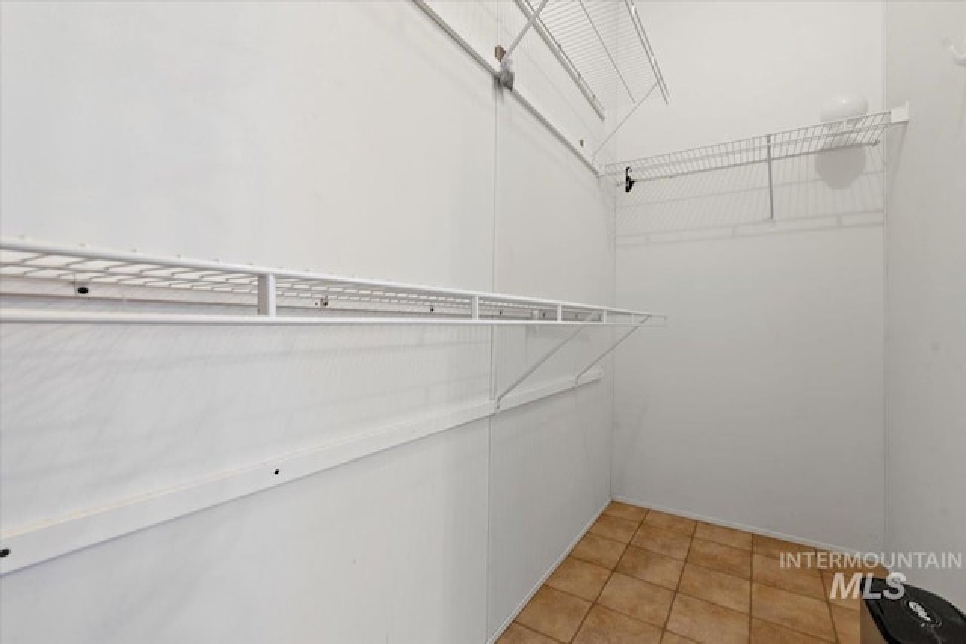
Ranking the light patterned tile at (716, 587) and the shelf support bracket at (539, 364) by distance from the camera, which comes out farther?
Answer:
light patterned tile
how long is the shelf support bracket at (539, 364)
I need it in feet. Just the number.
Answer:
1.3
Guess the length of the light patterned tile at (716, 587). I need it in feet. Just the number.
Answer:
0.9
